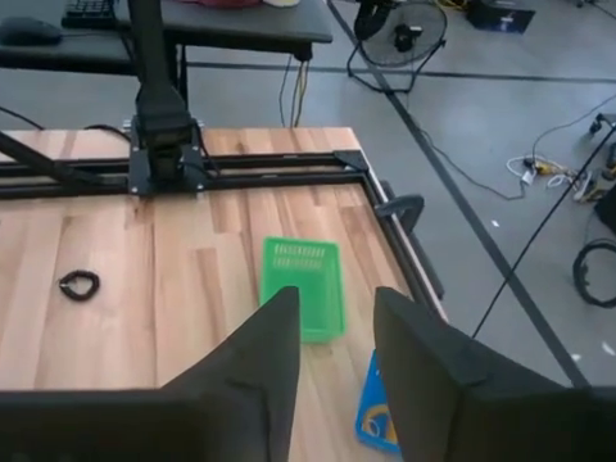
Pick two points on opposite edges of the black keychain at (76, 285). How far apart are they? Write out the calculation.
Real size ≈ 5.3 cm
Endpoints: (59, 285), (99, 285)
Size in pixels = 99 - 59 = 40 px
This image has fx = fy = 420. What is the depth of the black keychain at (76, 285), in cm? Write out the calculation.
Distance = focal length · real size / size in pixels = 420 · 5.3 / 40 = 55.6 cm
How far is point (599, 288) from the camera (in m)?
1.886
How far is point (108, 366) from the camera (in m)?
0.516
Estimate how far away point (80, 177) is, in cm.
67.5
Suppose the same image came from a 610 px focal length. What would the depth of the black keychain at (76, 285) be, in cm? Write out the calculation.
Distance = focal length · real size / size in pixels = 610 · 5.3 / 40 = 80.8 cm
